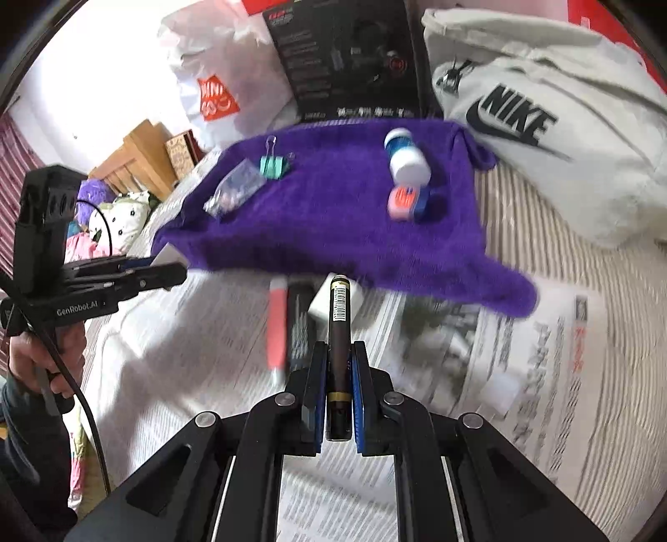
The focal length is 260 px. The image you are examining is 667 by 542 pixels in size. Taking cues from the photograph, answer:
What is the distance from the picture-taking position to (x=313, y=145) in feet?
1.025

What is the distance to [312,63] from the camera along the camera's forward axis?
28.1 cm

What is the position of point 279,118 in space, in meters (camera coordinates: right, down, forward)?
(-0.105, -0.293, 0.377)

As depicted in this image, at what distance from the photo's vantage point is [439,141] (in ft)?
0.798

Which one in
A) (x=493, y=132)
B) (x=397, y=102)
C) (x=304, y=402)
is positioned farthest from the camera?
(x=397, y=102)

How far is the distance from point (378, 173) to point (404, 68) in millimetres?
178

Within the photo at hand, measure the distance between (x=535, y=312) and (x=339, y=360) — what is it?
0.148 metres

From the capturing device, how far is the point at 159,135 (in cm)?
62.7

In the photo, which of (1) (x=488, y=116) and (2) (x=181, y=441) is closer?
(2) (x=181, y=441)

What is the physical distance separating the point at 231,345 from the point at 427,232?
0.190m

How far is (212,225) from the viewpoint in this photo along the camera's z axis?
28.9 centimetres

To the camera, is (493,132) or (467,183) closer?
(467,183)

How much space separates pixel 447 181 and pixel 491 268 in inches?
5.19

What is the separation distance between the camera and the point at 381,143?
0.279 m

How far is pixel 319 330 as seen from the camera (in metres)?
0.183

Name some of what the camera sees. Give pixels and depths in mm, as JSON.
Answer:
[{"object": "dark pen-like tube", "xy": [339, 334], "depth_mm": 116}]

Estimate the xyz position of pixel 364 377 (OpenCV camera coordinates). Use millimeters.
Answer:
(9, 33, 87)

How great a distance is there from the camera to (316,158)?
306 mm
